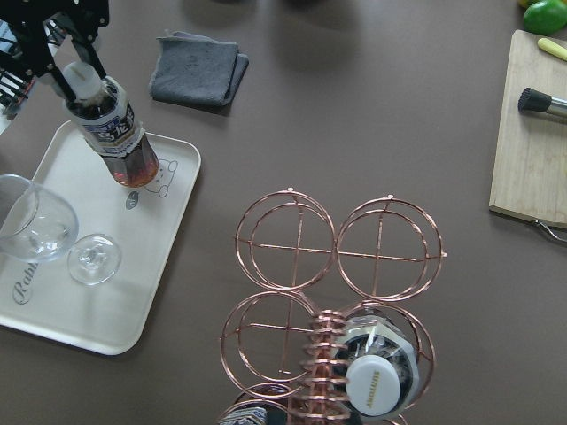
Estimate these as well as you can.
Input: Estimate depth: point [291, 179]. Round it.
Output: 60 centimeters
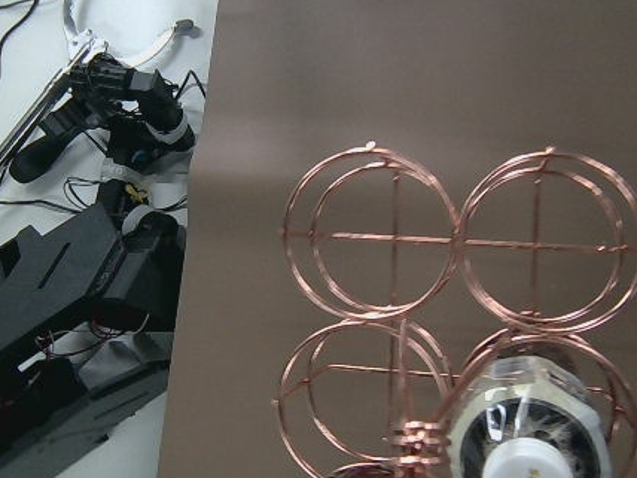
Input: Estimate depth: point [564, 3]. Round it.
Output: 54 centimeters
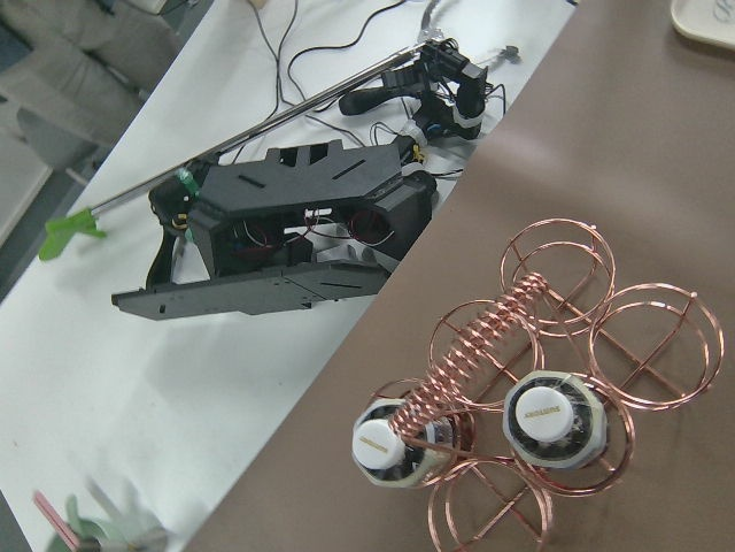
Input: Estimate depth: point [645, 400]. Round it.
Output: 46 centimeters
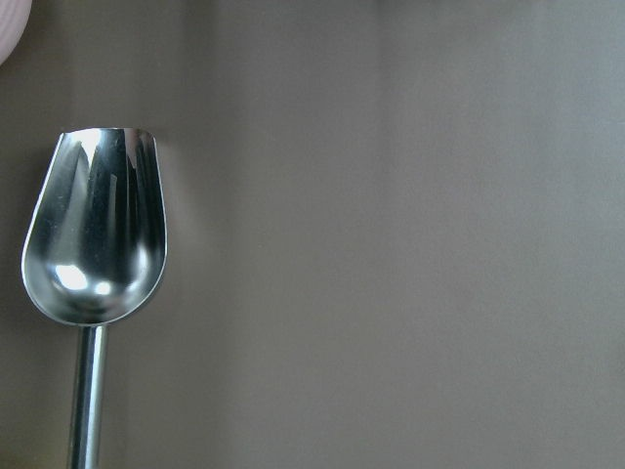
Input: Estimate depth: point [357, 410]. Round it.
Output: 35 centimeters
